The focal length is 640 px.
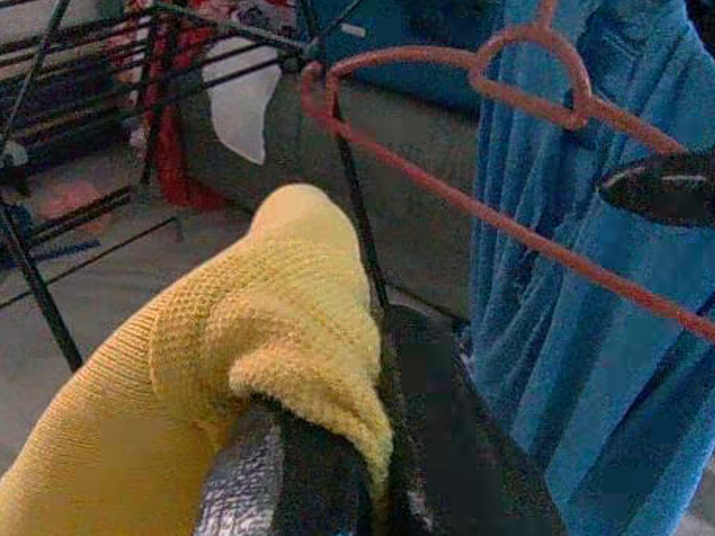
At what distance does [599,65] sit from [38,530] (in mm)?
515

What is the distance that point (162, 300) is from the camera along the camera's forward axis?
0.08m

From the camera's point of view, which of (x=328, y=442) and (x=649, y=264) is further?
(x=649, y=264)

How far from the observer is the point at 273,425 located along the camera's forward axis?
6.0cm

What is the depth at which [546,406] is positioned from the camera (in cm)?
57.3

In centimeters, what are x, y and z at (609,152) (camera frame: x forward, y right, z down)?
(50.7, 19.1, -8.8)

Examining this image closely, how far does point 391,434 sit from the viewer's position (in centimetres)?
6.3

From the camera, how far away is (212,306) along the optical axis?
7.2 centimetres

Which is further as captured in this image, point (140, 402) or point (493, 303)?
point (493, 303)

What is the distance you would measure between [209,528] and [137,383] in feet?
0.10

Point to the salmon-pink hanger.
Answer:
[530,101]

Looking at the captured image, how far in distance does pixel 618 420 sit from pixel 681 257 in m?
0.14

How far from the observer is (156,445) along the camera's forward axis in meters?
0.09

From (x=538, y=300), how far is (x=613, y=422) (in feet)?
0.40

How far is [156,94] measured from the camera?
1.30 m

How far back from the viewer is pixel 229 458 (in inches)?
2.34

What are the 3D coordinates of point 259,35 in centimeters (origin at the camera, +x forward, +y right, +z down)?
(102.3, -15.7, -37.1)
